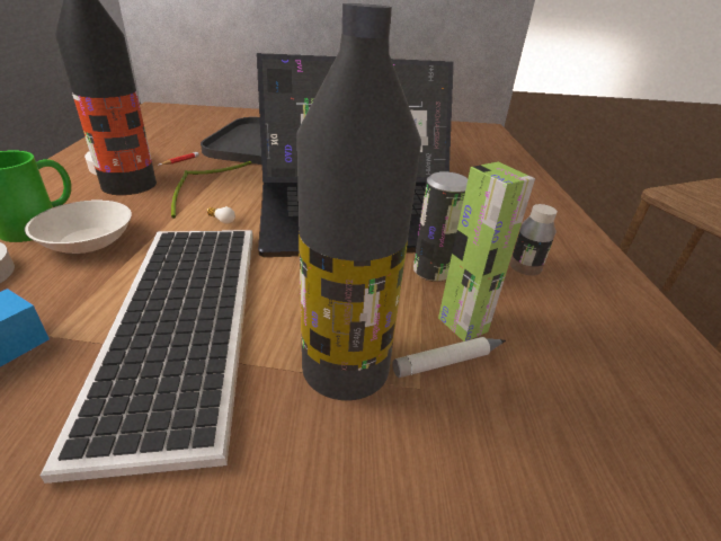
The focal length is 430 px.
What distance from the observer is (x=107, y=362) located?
39.8 cm

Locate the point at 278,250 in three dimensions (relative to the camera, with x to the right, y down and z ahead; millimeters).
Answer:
(-111, -27, 585)

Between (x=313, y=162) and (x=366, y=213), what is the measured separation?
0.158 ft

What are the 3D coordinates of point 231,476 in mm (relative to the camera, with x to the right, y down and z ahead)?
(-100, 160, 334)

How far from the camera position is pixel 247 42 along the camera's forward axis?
3.674 ft

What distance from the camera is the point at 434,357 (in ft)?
1.404

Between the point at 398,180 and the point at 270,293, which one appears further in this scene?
the point at 270,293

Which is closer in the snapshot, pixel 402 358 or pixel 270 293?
pixel 402 358

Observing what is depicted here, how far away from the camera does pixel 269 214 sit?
0.668 metres

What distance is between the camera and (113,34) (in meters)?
0.611

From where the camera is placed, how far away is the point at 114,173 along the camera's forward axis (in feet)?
2.284

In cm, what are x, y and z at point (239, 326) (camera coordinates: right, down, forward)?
(-12.8, 5.9, 45.4)

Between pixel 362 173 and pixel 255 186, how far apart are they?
547 mm

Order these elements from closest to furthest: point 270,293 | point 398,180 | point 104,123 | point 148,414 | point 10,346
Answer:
point 398,180 < point 148,414 < point 10,346 < point 270,293 < point 104,123

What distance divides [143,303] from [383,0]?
3.189ft

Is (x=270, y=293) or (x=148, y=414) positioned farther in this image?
(x=270, y=293)

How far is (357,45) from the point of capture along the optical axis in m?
0.260

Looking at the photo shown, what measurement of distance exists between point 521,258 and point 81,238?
1.986 feet

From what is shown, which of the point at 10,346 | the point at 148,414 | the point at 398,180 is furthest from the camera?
the point at 10,346

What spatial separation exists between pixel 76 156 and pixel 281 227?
20.30 inches

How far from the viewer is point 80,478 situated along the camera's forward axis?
12.65 inches

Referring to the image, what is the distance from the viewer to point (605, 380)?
441 mm

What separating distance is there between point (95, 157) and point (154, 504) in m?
0.582
